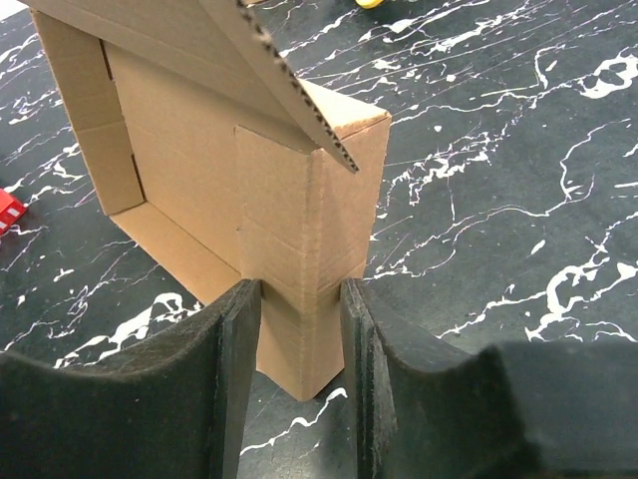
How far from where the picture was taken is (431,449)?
2.13 inches

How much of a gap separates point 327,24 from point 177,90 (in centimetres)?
21.8

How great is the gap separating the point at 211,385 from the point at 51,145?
1.263 ft

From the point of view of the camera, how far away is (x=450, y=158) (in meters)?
0.25

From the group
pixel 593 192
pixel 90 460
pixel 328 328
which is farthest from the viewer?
pixel 593 192

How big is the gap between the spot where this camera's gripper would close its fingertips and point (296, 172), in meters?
0.05

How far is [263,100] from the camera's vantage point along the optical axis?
0.337ft

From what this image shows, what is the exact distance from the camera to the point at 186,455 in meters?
0.07

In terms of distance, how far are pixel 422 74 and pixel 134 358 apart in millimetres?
283

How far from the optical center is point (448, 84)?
27.7 centimetres

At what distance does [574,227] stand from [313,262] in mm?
158

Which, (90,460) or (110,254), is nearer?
(90,460)

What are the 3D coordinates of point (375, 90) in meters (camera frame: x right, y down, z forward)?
(0.042, -0.114, 0.292)

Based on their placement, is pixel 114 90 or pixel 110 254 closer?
pixel 114 90

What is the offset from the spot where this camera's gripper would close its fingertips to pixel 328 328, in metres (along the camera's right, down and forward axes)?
(0.012, 0.018, 0.009)

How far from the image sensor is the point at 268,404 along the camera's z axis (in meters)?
0.20

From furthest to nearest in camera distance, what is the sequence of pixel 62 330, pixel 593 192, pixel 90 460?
1. pixel 62 330
2. pixel 593 192
3. pixel 90 460

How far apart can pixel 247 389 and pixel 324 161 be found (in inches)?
3.09

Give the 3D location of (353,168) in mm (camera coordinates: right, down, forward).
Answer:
(10, -23, 119)

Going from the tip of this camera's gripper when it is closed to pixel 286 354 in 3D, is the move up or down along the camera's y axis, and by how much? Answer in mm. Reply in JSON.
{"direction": "down", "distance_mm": 31}

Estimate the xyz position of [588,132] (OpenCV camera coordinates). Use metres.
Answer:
(0.160, -0.066, 0.231)

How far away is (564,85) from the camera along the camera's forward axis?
25.2 cm

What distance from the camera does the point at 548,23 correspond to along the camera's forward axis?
0.926 feet

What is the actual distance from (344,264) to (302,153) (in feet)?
0.17

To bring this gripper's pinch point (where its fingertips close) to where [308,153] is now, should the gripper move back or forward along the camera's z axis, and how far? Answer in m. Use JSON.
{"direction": "back", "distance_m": 0.044}

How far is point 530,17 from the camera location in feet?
0.95
